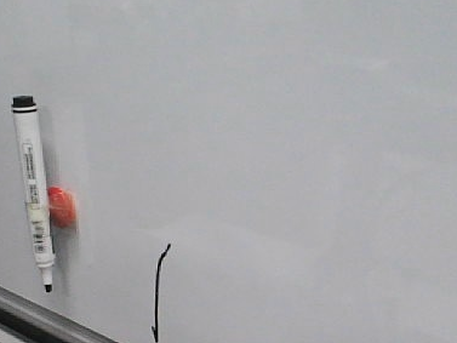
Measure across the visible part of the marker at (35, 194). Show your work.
True size ≈ 14.0 cm
Edge pixels: (23, 96), (47, 291)
Apparent size = √((47 - 23)² + (291 - 96)²) = 196 px
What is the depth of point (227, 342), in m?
0.36
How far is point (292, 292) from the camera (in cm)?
31.6
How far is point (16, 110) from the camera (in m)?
0.38
